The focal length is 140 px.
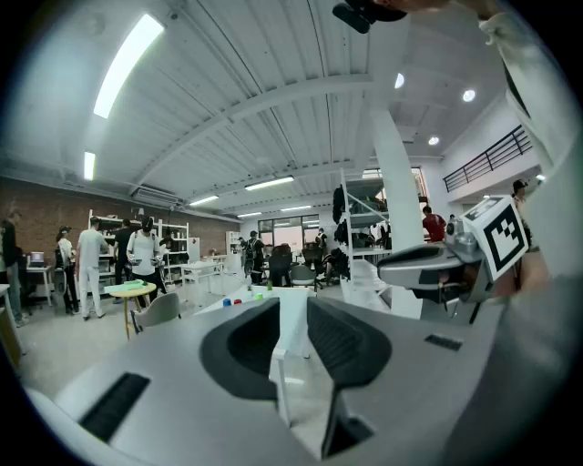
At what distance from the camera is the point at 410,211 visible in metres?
1.033

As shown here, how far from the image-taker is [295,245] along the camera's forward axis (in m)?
4.967

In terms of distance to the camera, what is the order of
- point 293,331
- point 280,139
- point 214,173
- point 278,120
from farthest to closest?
point 214,173 → point 280,139 → point 278,120 → point 293,331

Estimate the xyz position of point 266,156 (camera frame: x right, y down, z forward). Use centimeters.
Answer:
(-51.7, -152.4, 252.2)

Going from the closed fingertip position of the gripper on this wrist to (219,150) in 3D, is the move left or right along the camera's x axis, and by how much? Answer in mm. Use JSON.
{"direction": "left", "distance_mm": 1329}

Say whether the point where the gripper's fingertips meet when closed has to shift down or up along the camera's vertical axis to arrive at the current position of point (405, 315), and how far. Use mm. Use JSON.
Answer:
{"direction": "down", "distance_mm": 802}

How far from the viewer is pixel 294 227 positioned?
5.001m

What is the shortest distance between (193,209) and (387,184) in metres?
5.477

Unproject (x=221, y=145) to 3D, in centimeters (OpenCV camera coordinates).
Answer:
(-122.1, -151.0, 199.8)

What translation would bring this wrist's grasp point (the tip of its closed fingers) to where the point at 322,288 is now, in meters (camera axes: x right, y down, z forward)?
(0.722, 1.351, 3.087)

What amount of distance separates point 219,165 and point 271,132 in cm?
141.3

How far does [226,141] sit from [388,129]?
2.338m

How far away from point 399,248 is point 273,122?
2284 millimetres

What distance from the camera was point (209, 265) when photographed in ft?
8.744

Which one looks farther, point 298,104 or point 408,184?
point 298,104

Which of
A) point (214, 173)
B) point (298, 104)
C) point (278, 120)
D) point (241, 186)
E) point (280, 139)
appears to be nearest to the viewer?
point (298, 104)

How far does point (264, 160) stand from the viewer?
2173 millimetres

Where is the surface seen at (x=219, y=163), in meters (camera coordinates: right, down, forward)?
(-1.533, -1.443, 2.509)

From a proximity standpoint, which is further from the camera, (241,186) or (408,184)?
(241,186)

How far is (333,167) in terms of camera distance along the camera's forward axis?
2848mm

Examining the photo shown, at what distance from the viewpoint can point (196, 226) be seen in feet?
14.758

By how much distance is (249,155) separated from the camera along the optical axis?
2.415 metres

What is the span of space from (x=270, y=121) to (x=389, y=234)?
7.190 ft

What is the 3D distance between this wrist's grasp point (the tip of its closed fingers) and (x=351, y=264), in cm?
147.8

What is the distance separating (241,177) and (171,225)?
2763mm

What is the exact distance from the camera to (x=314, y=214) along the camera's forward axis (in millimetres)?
4973

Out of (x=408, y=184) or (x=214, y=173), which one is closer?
(x=408, y=184)
